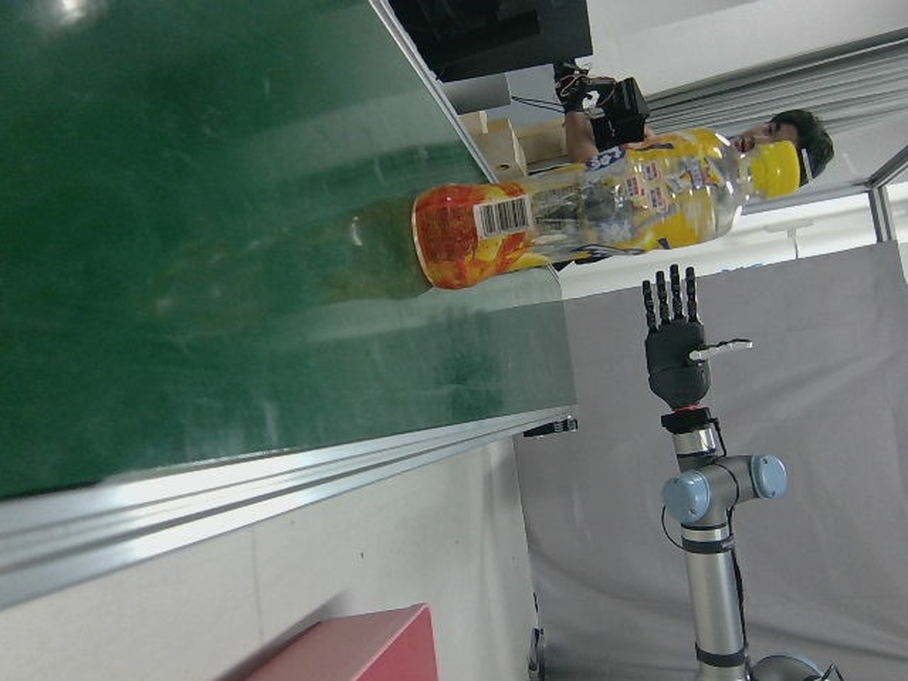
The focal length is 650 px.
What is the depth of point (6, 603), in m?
0.116
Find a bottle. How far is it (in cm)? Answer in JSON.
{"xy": [673, 190], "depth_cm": 38.1}
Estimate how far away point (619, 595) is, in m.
1.548
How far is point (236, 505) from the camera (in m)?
0.182
